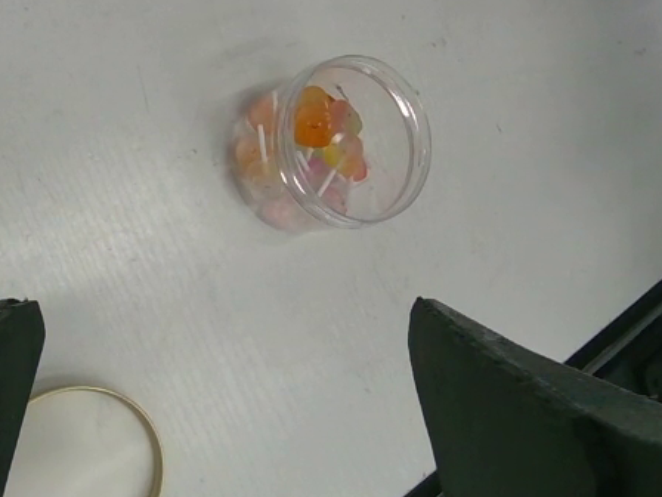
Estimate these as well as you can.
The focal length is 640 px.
| point x=79, y=247 depth estimate (cm) | 29 |
| point x=39, y=261 depth (from camera) (cm) | 28 |
| distance from camera to point x=59, y=490 (cm) | 28 |
| point x=646, y=481 camera distance (cm) | 7 |
| estimated depth of point x=83, y=193 (cm) | 29 |
| front-most of point x=11, y=249, point x=611, y=117 | point x=11, y=249 |
